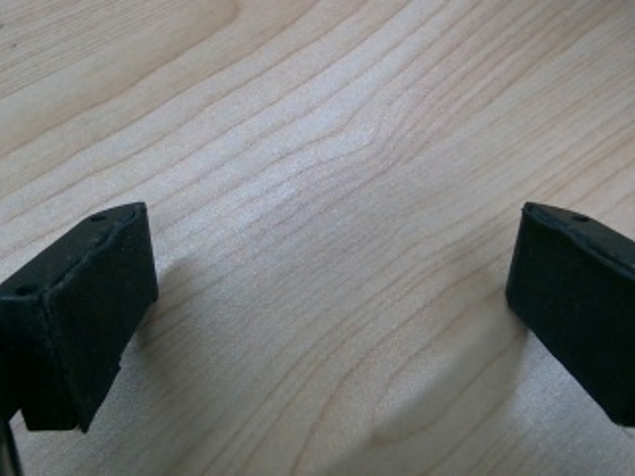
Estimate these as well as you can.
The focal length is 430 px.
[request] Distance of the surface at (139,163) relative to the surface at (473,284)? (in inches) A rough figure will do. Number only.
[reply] 4
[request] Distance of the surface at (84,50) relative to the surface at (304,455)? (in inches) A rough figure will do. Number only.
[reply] 5
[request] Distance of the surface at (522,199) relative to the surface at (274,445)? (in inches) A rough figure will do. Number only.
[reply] 3
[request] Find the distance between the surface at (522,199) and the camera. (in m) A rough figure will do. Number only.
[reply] 0.11
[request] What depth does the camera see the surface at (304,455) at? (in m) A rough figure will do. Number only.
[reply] 0.09
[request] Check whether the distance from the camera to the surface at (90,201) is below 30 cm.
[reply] Yes.
